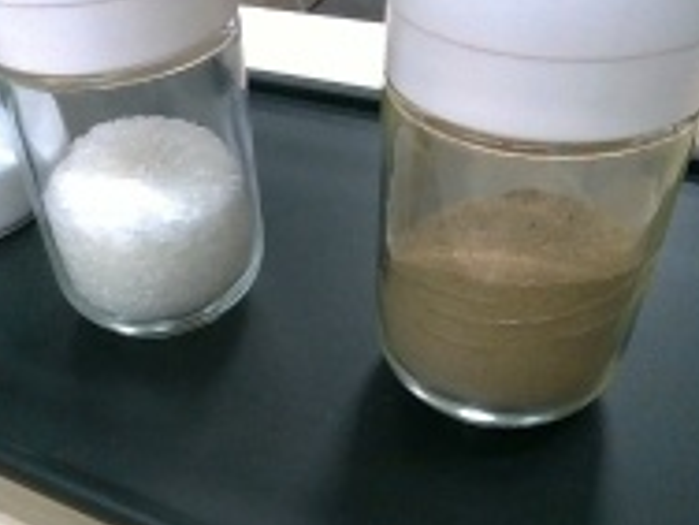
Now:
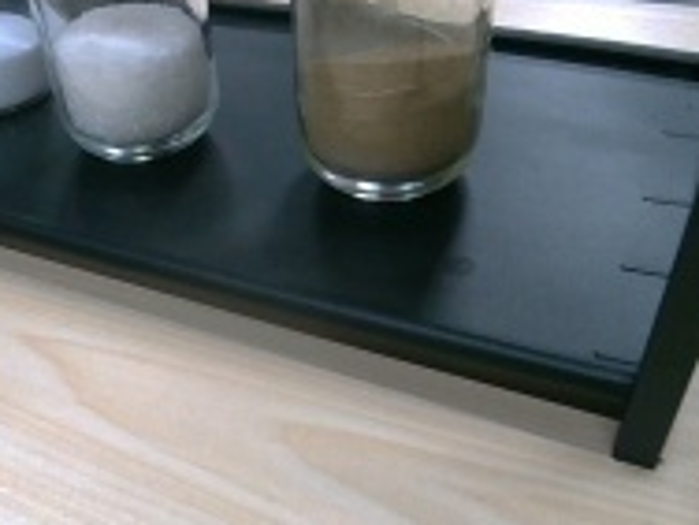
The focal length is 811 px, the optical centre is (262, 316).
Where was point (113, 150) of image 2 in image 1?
[125, 328]
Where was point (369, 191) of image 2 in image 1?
[477, 420]
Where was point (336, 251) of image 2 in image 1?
[435, 514]
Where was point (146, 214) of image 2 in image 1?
[170, 427]
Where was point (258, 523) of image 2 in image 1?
out of view
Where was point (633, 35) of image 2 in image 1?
out of view
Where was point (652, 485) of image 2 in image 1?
out of view
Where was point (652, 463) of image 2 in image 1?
out of view
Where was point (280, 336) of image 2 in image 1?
out of view
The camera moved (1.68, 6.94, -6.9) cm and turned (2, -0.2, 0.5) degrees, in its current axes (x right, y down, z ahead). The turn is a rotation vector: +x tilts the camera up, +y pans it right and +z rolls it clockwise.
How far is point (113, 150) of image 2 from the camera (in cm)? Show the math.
Match in image 1: (125, 328)
Lens distortion: small
With the camera's turn undone = (125, 328) rotated by (-2, 0.2, -0.5) degrees = (128, 358)
Disparity in y = 358 - 150 = 208 px
Pixels from centre = 358 - 316 = 42 px
Depth = (focal length * move down - pixels from centre * move ahead) / disparity = (811 * 6.94 - 42 * (-6.9)) / 208 = (5628.34 - (-289.8)) / 208 = 5918.14 / 208 = 28.5 cm
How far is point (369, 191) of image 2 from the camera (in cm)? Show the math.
Match in image 1: (477, 420)
Lens distortion: small
With the camera's turn undone = (477, 420) rotated by (-2, 0.2, -0.5) degrees = (482, 447)
Disparity in y = 447 - 191 = 256 px
Pixels from centre = 447 - 316 = 131 px
Depth = (focal length * move down - pixels from centre * move ahead) / disparity = (811 * 6.94 - 131 * (-6.9)) / 256 = (5628.34 - (-903.9)) / 256 = 6532.24 / 256 = 25.5 cm
